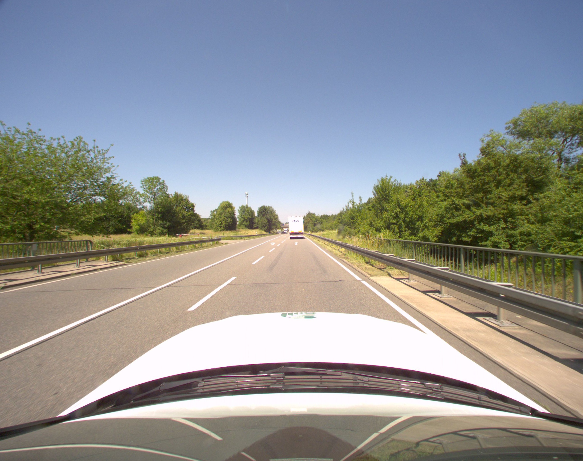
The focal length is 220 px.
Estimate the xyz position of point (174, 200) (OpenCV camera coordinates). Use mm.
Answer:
(-25878, -6022, 46589)

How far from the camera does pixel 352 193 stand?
86.8 ft

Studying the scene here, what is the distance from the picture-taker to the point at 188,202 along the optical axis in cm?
4839

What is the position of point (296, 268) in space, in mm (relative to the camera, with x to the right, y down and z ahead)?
(27, 1538, 8648)

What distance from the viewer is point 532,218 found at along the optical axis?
1334 centimetres

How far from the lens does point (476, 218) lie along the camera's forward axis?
1527 centimetres

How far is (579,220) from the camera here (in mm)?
11157

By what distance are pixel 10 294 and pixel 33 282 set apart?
1.61 m

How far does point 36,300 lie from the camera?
5.05 m

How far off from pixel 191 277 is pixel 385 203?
582 inches

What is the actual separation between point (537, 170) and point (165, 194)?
51352 millimetres

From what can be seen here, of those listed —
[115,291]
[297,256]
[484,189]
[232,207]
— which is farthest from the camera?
[232,207]

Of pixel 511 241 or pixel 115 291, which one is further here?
pixel 511 241

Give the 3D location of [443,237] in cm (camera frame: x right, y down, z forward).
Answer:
(1260, 67, 1855)

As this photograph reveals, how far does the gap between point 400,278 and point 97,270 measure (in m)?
11.4

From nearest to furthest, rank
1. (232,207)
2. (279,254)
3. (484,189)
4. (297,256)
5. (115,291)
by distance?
(115,291), (297,256), (279,254), (484,189), (232,207)

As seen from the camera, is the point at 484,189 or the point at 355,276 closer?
the point at 355,276

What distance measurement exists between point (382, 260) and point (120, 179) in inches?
712

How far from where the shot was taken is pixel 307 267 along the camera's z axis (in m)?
8.88

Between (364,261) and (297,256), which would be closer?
(364,261)

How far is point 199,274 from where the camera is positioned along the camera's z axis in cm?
777

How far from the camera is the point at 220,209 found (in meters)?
74.1

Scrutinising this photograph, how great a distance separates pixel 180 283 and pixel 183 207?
149 ft
